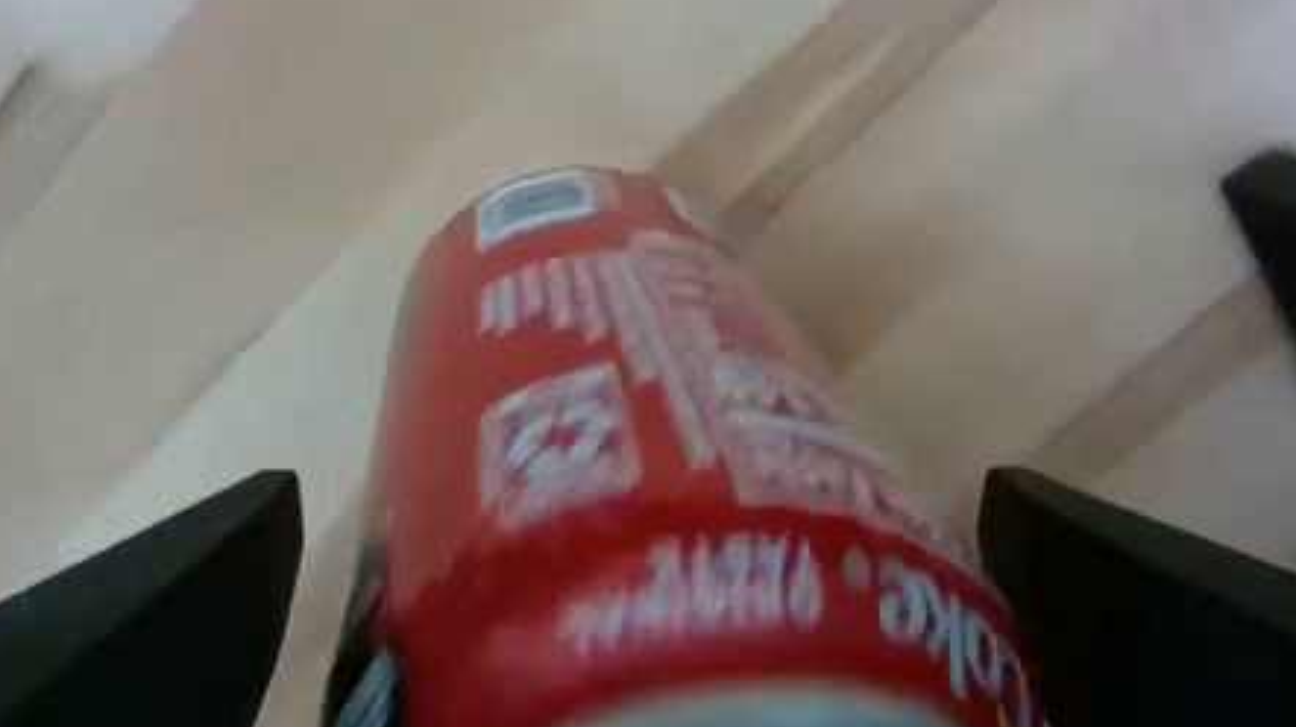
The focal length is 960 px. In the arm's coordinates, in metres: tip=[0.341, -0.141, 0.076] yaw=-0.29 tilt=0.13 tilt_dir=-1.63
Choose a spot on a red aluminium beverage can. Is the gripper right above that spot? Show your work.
Red aluminium beverage can: pixel (661, 540)
Spot straight below the gripper: (619, 264)
Error right in the image ~ -0.006 m (as if seen from straight overhead; perspective puts the point's pixel right of the landing spot)
Error up in the image ~ 0.024 m (as if seen from straight overhead; perspective puts the point's pixel below the landing spot)
Image right, in the arm's axes = (cos(yaw), sin(yaw)) = (cos(-0.29), sin(-0.29)) = (0.958, -0.286)
Image up, in the arm's axes = (-sin(yaw), cos(yaw)) = (0.286, 0.958)
Move = error right * image right + error up * image up = -0.006 * (0.958, -0.286) + 0.024 * (0.286, 0.958) = (0.001, 0.025) m
New position = tip + move = (0.341, -0.141) + (0.001, 0.025) = (0.342, -0.116) m
Length of the move = sqrt(0.001**2 + 0.025**2) = 0.025 m
Lined up (within 0.02 m)? 0.025 >= 0.02, so no
